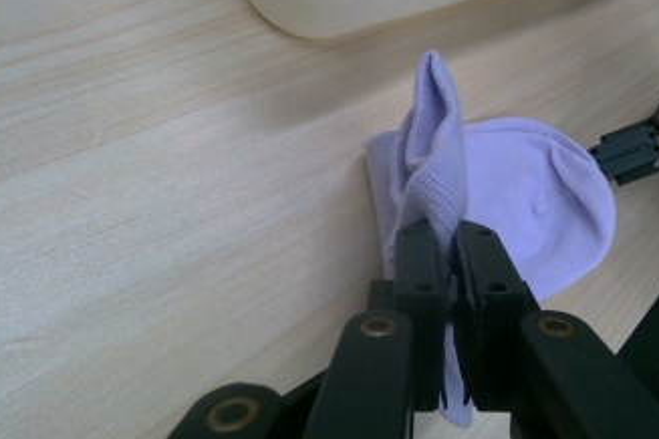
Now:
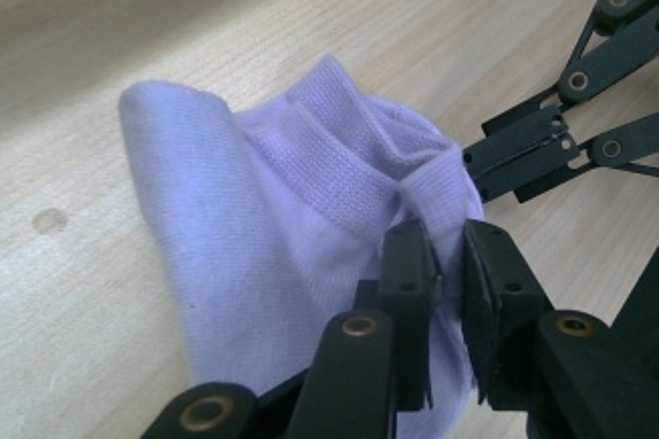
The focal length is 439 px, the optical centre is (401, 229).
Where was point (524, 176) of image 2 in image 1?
[626, 166]
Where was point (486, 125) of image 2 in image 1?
[604, 137]
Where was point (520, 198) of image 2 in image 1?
[621, 181]
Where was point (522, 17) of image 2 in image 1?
[608, 90]
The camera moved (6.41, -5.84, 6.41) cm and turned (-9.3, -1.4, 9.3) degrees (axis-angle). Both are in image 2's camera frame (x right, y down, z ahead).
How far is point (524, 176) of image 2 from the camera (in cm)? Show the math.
In image 1: (626, 166)
Lens distortion: small
Corrected for the turn = (626, 166) rotated by (9.3, 1.4, -9.3) degrees = (630, 51)
Shift in y = 51 − 176 = -125 px
Pixels from centre = 51 − 229 = -178 px
Depth = (focal length × move down − pixels from centre × move ahead) / shift = (439 × (-5.84) − (-178) × 6.41) / (-125) = (-2563.76 − (-1140.98)) / (-125) = -1422.78 / (-125) = 11.4 cm
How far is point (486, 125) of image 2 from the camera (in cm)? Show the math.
In image 1: (604, 137)
Lens distortion: small
Corrected for the turn = (604, 137) rotated by (9.3, 1.4, -9.3) degrees = (604, 22)
Shift in x = 604 − 486 = 118 px
Pixels from centre = 604 − 401 = 203 px
Depth = (focal length × move right − pixels from centre × move ahead) / shift = (439 × 6.41 − 203 × 6.41) / 118 = (2813.99 − 1301.23) / 118 = 1512.76 / 118 = 12.8 cm
